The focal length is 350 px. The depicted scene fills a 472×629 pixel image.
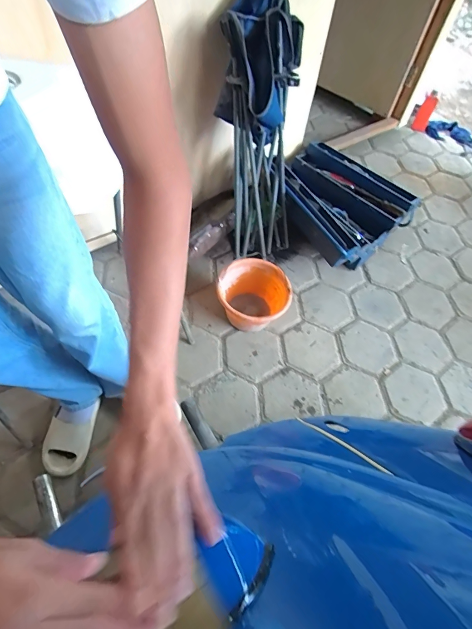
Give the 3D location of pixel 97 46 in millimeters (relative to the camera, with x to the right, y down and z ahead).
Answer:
(-95, -185, 244)

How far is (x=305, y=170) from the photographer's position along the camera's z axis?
1.539 m

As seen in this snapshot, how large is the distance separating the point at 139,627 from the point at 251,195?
1155mm

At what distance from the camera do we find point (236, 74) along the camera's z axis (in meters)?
0.978

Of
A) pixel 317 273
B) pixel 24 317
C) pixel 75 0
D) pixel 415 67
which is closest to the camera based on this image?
pixel 75 0

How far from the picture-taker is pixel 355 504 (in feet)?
1.586

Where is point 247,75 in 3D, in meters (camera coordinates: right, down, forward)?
(0.030, -0.642, 0.952)

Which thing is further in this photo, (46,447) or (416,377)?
(416,377)

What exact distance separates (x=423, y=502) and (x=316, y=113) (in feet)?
7.031

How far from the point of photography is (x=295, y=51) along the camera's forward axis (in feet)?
3.226

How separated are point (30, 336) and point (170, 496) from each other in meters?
0.591

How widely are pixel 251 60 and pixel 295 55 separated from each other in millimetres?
135

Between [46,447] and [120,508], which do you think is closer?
[120,508]

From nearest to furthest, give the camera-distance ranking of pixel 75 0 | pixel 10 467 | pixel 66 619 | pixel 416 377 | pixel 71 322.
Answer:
pixel 75 0
pixel 66 619
pixel 71 322
pixel 10 467
pixel 416 377

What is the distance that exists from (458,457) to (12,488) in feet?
3.316

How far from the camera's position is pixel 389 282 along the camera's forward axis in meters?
1.388

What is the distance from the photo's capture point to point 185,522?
0.308 meters

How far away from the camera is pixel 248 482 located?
1.984 feet

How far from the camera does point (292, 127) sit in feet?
5.015

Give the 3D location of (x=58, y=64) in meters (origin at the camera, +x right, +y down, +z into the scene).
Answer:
(-0.409, -0.575, 0.817)

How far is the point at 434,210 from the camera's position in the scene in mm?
1661

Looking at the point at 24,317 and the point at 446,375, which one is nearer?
the point at 24,317

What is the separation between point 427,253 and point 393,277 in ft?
0.721
